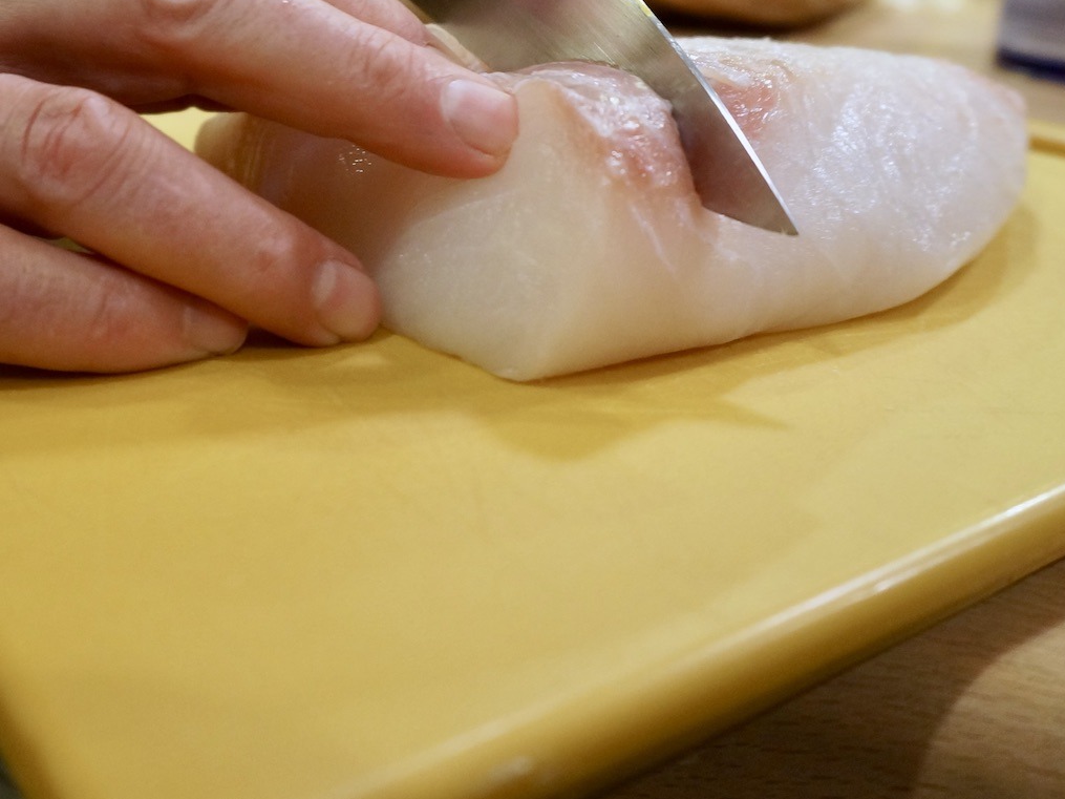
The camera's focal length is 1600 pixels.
The raw fish fillet at (644, 221) is how far from the camera?
The raw fish fillet at (644, 221) sits 23.4 cm from the camera.
what is distance of point (321, 397) to the camera
The camera's distance to point (321, 397) comes out to 22.2 cm.
how far the raw fish fillet at (644, 221) from point (284, 430)
As the crow flies, the raw fish fillet at (644, 221) to point (284, 430) is 5.9 cm.
Could you tell me how far apart point (129, 293) and point (321, 397) really are?
The segment joining point (129, 293) and point (321, 397) has a length of 3.0 cm.
In this image, is point (284, 430) over 30 cm away from the camera? Yes or no?
no
Estimate the distance from the camera to point (129, 293).
In this image, the depth of point (129, 293) is roughly 22.2 cm.
